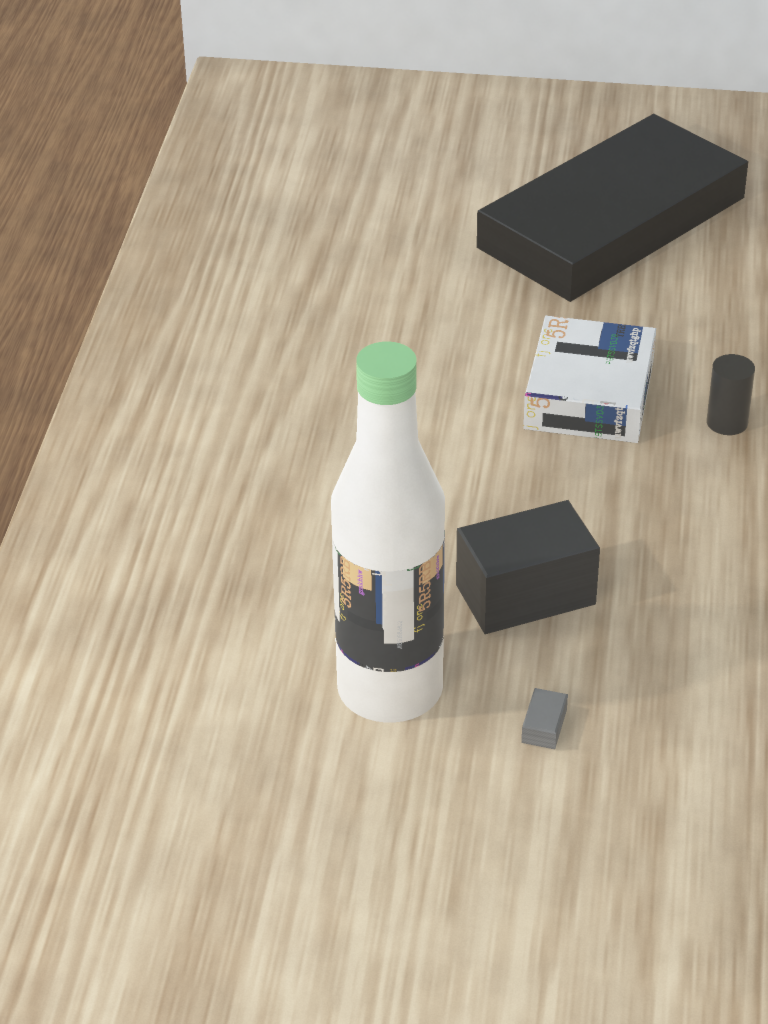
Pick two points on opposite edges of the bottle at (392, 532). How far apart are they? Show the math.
True span ≈ 5.9 cm
Endpoints: (332, 532), (444, 532)
Apparent span = 444 - 332 = 112 px
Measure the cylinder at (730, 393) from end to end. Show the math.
True span ≈ 5.2 cm
Endpoints: (726, 434), (735, 354)
Apparent span = √((735 - 726)² + (434 - 354)²) = 81 px
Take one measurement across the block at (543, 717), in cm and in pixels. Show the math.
True span ≈ 2.1 cm
Endpoints: (526, 713), (562, 723)
Apparent span = √((562 - 526)² + (723 - 713)²) = 37 px
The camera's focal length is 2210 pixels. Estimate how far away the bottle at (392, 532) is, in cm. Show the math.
Distance from the camera = focal length · true span / apparent span = 2210 · 5.9 / 112 = 116.4 cm
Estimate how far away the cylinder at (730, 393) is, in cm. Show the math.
Distance from the camera = focal length · true span / apparent span = 2210 · 5.2 / 81 = 141.9 cm
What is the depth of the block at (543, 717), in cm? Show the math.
Distance from the camera = focal length · true span / apparent span = 2210 · 2.1 / 37 = 125.4 cm
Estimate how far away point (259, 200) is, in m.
1.624
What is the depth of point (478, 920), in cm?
112.7
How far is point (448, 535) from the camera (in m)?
1.347
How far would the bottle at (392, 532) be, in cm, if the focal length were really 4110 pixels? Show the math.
Distance from the camera = focal length · true span / apparent span = 4110 · 5.9 / 112 = 216.5 cm
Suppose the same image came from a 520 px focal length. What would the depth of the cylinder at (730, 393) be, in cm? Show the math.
Distance from the camera = focal length · true span / apparent span = 520 · 5.2 / 81 = 33.4 cm
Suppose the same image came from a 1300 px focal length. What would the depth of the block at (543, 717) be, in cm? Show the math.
Distance from the camera = focal length · true span / apparent span = 1300 · 2.1 / 37 = 73.8 cm
